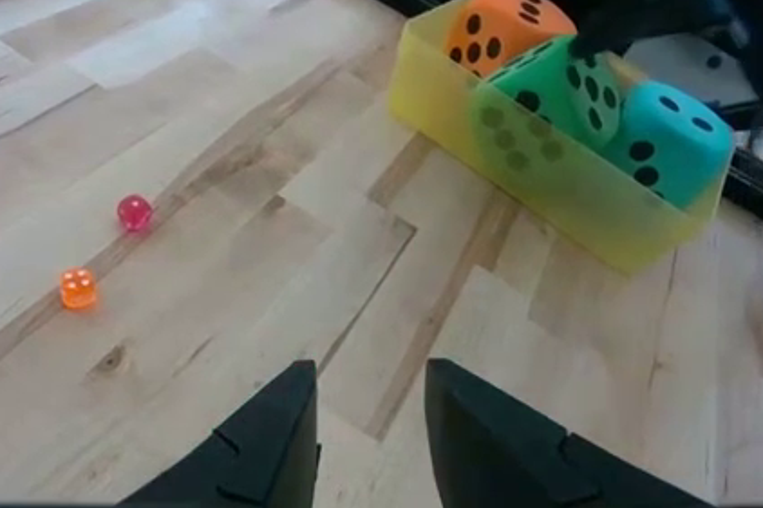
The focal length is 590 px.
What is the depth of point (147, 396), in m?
0.268
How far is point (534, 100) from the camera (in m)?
0.406
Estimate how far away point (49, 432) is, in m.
0.245
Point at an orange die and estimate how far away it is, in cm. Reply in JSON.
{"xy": [76, 284], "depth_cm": 28.1}
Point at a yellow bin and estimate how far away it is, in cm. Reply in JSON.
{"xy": [608, 212], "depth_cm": 40.8}
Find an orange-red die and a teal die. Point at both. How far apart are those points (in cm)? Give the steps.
Orange-red die: pixel (507, 20), depth ≈ 42.5 cm
Teal die: pixel (671, 145), depth ≈ 39.6 cm
Gap in the image plane ≈ 14.2 cm
Depth gap = 42.5 - 39.6 = 2.9 cm
Distance = √(gap in the image plane² + depth gap²) = √(14.2² + 2.9²) = 14.5 cm
